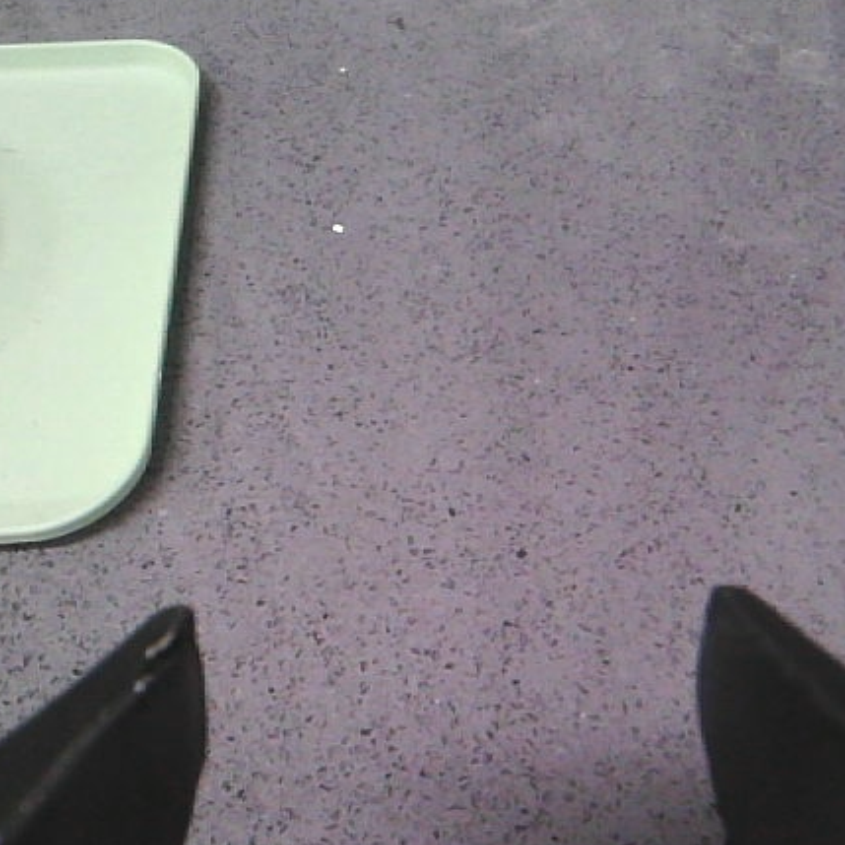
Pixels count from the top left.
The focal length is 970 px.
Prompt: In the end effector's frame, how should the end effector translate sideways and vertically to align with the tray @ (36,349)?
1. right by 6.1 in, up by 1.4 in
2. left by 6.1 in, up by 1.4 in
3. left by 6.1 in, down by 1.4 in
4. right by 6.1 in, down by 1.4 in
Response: 3

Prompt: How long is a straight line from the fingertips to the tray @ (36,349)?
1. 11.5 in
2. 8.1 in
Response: 1

